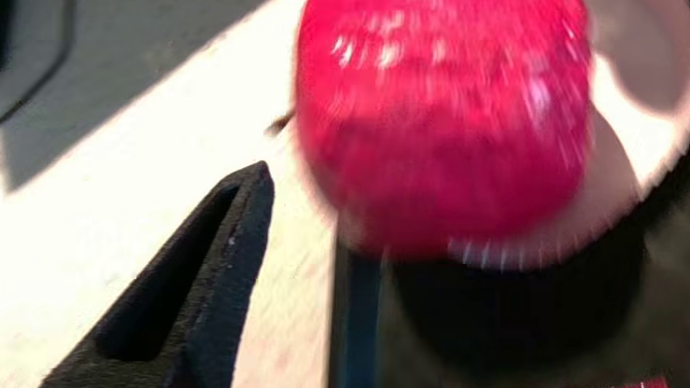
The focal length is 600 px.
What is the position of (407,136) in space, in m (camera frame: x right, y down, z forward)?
(0.014, -0.013, 0.135)

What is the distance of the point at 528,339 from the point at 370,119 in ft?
0.286

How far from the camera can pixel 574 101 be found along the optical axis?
0.135 m

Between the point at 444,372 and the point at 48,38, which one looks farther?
the point at 48,38

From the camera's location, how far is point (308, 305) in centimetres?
22.4

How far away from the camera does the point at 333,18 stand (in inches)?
5.79

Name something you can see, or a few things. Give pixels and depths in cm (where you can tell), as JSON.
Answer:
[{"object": "red fruit", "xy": [442, 93], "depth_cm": 13.2}, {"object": "pale disc", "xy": [641, 48]}]

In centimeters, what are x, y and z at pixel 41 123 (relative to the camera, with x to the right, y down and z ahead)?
(-14.7, -3.4, 31.9)

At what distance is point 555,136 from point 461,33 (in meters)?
0.032

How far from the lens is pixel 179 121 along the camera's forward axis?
0.277 m

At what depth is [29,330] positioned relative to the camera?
0.938 ft

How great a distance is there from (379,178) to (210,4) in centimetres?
18.1

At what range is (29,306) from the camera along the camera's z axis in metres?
0.290

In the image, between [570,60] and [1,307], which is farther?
[1,307]

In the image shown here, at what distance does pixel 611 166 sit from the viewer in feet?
0.552

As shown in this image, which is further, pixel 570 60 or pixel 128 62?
pixel 128 62

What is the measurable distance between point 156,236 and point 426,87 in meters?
0.170

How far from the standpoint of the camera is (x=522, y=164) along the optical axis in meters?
0.135
